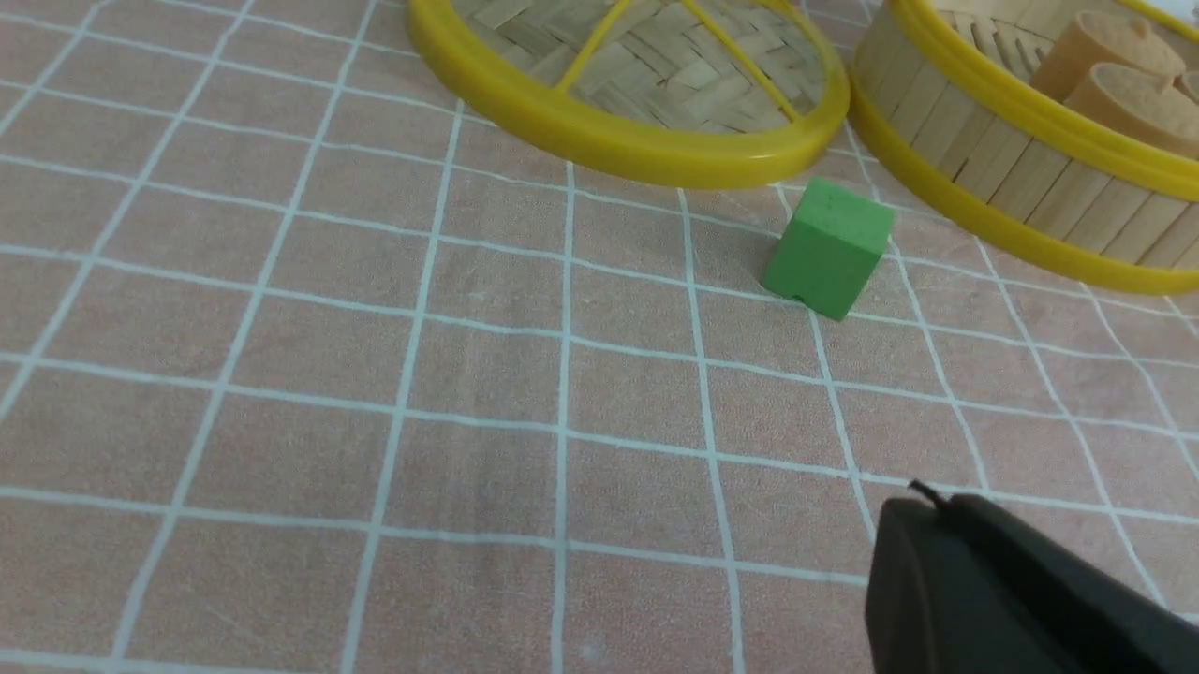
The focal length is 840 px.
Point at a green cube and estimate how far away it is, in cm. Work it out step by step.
Location: (828, 248)
Edges: (803, 303), (857, 195)
Size in pixels = √((857 - 803)² + (303 - 195)²) = 121 px
True size ≈ 4.6 cm
Depth = focal length × true size / size in pixels = 840 × 4.6 / 121 = 31.9 cm
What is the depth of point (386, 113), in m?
0.346
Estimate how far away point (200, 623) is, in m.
0.195
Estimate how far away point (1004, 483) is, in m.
0.292
